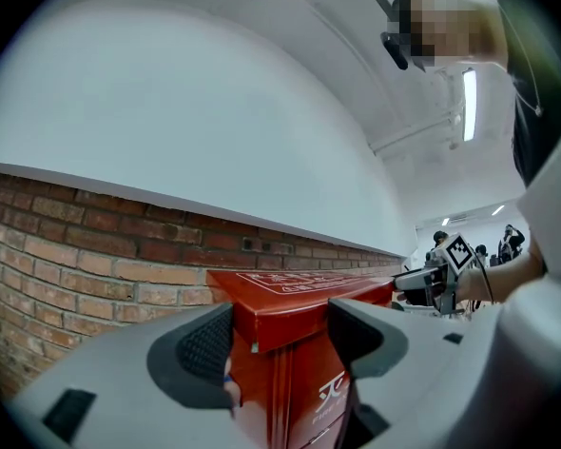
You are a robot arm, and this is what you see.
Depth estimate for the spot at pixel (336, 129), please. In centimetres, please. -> 93.0 centimetres
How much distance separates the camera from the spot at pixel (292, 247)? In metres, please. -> 0.608 metres
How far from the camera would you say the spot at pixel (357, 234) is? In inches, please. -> 29.7 inches
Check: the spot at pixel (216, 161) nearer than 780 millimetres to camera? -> Yep
